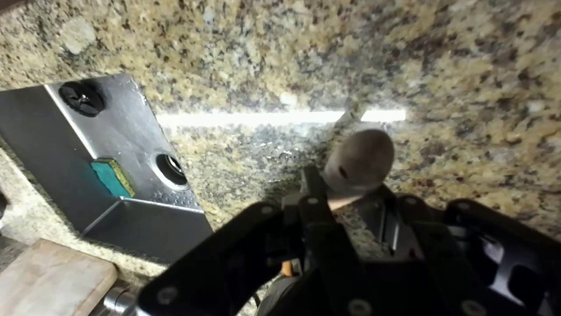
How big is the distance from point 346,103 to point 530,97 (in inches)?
4.64

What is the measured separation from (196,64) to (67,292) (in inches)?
29.08

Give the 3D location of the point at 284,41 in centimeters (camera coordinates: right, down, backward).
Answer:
(0.1, -9.3, -25.4)

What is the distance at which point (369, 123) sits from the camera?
0.258m

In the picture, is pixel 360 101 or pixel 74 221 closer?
pixel 360 101

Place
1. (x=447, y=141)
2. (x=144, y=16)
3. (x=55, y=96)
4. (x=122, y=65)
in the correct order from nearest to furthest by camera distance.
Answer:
(x=447, y=141), (x=144, y=16), (x=122, y=65), (x=55, y=96)

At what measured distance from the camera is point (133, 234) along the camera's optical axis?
0.775m

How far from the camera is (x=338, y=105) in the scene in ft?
0.862

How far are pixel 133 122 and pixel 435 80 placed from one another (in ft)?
1.946

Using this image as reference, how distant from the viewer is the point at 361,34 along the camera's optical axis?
8.80 inches

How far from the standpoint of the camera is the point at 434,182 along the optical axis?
262 mm

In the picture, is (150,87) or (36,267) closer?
(150,87)

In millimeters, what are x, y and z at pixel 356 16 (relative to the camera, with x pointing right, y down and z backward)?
(50, -96, -219)

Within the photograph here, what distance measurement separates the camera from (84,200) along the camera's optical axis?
0.794 m

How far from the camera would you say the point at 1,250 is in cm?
105.5

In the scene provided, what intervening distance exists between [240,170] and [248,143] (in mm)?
45

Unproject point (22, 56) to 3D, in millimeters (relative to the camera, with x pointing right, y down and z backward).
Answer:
(-336, -132, -416)

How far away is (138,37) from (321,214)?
29.1cm

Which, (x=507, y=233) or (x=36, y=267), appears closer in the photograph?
(x=507, y=233)

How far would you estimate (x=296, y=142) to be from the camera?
306mm

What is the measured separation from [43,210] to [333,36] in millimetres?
815

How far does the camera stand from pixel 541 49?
18.4 cm

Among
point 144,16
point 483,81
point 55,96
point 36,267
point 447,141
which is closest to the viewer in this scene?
point 483,81
